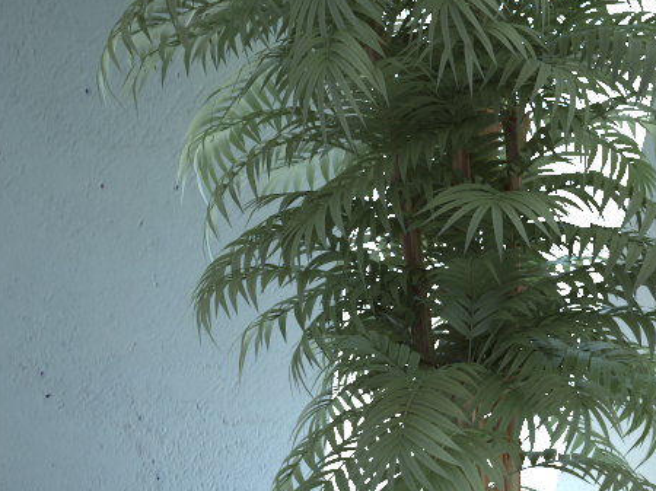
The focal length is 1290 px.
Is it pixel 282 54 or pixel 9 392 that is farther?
pixel 9 392

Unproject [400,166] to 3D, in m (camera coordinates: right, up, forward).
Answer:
(0.10, 0.11, 1.81)

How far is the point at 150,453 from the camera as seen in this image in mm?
3235

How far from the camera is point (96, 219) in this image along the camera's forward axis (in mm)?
2852

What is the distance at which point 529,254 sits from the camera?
2109 mm

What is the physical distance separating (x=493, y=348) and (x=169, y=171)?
3.89 ft

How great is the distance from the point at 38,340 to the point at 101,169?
0.47 metres

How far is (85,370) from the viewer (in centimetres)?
306

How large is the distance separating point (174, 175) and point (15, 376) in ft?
2.12

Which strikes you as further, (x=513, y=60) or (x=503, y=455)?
(x=503, y=455)

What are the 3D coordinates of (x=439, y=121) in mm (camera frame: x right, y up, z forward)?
(160, 178, 1924)

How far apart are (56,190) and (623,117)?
1.28 meters

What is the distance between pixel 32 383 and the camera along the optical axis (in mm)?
3046

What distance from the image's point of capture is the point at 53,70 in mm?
2651

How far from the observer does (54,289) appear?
2922 millimetres

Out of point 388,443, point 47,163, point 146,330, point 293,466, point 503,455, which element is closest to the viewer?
point 388,443

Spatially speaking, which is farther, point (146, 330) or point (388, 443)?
point (146, 330)

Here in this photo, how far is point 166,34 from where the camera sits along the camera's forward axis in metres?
2.17

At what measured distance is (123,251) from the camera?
2908 millimetres

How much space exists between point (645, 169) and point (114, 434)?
157 cm

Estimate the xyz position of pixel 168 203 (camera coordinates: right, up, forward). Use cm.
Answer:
(-35, 9, 287)

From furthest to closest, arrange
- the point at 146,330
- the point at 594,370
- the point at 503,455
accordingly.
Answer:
the point at 146,330, the point at 503,455, the point at 594,370

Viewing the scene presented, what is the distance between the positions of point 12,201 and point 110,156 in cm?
24
